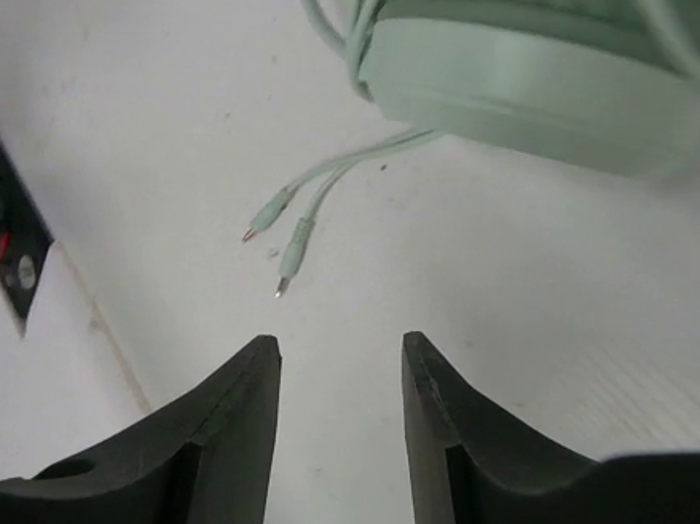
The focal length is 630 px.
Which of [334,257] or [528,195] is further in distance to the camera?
[334,257]

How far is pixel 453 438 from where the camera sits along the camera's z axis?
8.4 cm

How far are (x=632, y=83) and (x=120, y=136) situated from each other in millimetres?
380

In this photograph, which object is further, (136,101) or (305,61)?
(136,101)

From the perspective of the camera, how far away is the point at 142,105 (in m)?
0.423

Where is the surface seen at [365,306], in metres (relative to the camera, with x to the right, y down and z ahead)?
(0.008, 0.021, 0.302)

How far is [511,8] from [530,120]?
0.086 ft

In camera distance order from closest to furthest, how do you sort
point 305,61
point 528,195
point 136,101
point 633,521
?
point 633,521 → point 528,195 → point 305,61 → point 136,101

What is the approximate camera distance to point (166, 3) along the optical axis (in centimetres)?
39.6

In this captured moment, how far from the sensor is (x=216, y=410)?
0.319 feet

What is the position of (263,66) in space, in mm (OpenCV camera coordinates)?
(-46, -105, 338)

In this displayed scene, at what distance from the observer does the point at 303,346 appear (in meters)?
0.334

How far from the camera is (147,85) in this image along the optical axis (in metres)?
0.418

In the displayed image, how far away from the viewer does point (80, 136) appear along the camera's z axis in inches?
19.15

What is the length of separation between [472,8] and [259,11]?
0.715ft

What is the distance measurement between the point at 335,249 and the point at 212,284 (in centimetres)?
10.6

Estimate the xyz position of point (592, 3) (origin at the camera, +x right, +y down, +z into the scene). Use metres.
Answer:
(0.054, -0.057, 0.138)

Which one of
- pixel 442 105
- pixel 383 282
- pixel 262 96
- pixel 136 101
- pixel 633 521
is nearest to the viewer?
pixel 633 521

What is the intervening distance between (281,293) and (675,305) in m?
0.199

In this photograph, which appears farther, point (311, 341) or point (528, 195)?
point (311, 341)

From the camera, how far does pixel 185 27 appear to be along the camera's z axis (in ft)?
1.258

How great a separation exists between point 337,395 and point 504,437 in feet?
0.794

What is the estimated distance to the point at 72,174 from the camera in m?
0.500
